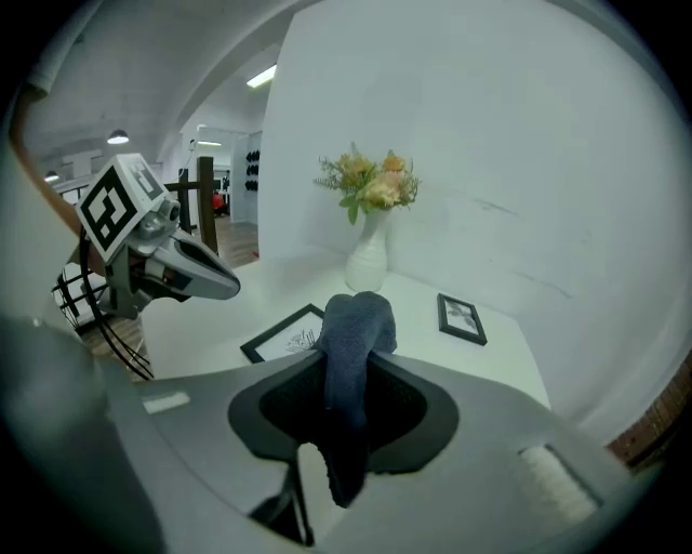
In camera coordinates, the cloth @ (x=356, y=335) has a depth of 4 in.
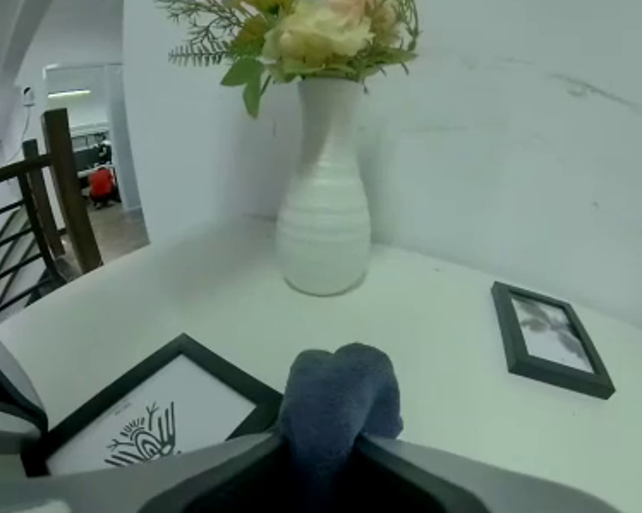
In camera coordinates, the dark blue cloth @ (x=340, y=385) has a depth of 4 in.
